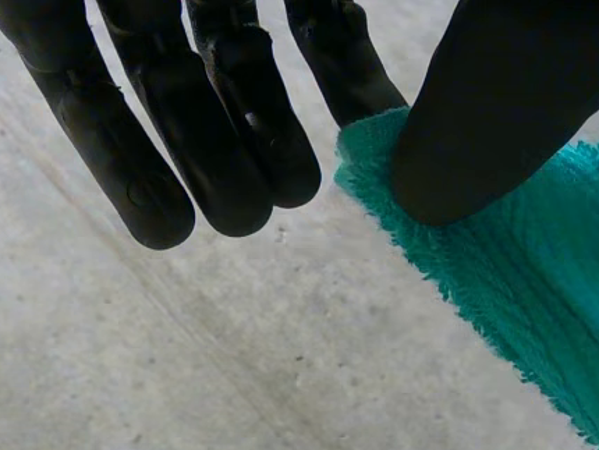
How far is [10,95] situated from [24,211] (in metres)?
0.18

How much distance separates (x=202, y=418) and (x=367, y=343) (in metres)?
0.24

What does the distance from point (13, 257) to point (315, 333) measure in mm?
396

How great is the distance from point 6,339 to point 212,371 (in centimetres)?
24.5

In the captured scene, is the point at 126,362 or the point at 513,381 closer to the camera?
the point at 126,362

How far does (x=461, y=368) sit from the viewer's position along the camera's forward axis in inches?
29.84

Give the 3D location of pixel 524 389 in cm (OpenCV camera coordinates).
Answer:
(32.0, 23.4, 76.8)

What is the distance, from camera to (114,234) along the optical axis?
0.72 m

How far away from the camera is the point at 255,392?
0.68 m

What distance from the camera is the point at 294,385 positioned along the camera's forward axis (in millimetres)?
694

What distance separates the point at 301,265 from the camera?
76.6cm

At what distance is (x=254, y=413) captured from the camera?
2.191 ft

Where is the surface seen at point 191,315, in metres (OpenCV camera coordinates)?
(-0.138, 0.116, 0.698)

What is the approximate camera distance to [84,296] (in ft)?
2.22

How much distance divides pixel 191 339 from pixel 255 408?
118 millimetres

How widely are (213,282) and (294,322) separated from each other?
12.0 centimetres

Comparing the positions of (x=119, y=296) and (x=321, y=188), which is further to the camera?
(x=321, y=188)

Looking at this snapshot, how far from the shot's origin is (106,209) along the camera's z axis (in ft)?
2.39

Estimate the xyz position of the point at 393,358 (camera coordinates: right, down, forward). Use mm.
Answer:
(128, 183, 742)

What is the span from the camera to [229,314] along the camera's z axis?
2.333ft
